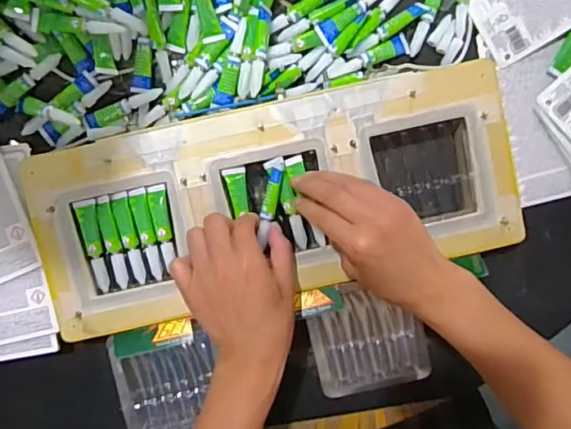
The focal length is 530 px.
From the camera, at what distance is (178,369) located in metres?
0.504

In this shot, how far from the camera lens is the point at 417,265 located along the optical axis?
404mm

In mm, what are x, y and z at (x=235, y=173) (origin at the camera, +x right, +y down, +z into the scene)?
(-45, -36, 471)

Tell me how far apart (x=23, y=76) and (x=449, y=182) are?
397mm

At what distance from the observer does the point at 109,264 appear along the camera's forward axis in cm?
47.2

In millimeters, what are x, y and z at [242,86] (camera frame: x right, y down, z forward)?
(-39, -115, 475)

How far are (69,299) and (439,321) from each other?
0.317m

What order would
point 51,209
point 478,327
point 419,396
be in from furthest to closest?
point 419,396 > point 51,209 > point 478,327

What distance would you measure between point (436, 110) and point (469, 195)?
8.1cm

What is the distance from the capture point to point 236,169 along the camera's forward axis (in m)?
0.473

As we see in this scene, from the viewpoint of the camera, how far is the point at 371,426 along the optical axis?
1.746 ft

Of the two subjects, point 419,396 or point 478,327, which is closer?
point 478,327

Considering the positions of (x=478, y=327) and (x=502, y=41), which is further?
(x=502, y=41)

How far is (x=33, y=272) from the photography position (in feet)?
1.564

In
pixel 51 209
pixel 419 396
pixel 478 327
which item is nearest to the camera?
pixel 478 327

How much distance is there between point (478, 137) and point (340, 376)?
0.253m

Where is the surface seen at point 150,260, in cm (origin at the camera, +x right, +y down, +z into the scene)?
(-12.1, 4.1, 47.3)

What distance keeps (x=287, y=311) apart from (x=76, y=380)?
23.1 centimetres

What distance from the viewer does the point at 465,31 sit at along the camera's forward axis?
0.491 metres

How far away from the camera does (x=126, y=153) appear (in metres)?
0.462

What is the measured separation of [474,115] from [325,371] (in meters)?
0.269

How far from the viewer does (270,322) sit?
409mm

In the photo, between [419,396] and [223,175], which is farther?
[419,396]
